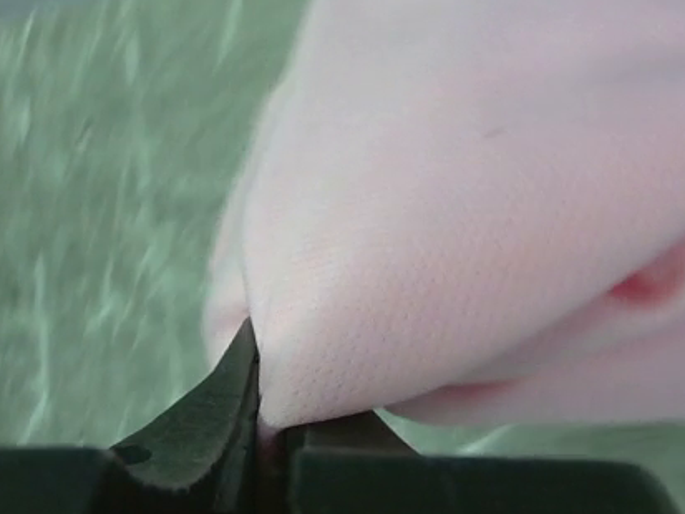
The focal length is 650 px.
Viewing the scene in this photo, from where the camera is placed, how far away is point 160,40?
376 millimetres

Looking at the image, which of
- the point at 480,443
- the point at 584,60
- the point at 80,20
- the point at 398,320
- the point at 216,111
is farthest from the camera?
the point at 80,20

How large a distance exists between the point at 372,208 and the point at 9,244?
38.8cm

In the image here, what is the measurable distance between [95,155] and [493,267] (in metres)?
0.344

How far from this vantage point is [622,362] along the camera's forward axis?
0.498 ft

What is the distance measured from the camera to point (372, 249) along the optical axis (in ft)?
0.356

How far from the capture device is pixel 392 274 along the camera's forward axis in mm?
106

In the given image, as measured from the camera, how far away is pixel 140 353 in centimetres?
37.4

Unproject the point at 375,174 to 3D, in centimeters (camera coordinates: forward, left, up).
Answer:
(12.1, -0.6, 1.5)

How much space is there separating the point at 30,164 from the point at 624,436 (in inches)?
14.95

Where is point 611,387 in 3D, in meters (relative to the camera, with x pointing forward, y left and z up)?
(0.154, -0.062, -0.030)

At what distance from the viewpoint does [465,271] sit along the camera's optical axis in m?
0.108

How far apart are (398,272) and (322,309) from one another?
0.014 meters

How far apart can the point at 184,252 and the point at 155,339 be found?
0.176 feet

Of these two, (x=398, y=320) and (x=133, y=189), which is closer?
(x=398, y=320)

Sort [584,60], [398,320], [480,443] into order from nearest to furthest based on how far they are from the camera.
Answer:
[398,320] < [584,60] < [480,443]

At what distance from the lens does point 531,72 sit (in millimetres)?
129

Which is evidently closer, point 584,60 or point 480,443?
point 584,60

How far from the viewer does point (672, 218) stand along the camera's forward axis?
11.8cm

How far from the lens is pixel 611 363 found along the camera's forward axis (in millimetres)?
151

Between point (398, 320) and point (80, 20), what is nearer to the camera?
point (398, 320)

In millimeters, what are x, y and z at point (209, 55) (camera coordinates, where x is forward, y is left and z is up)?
(361, 74, 113)

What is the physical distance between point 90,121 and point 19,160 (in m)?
0.069
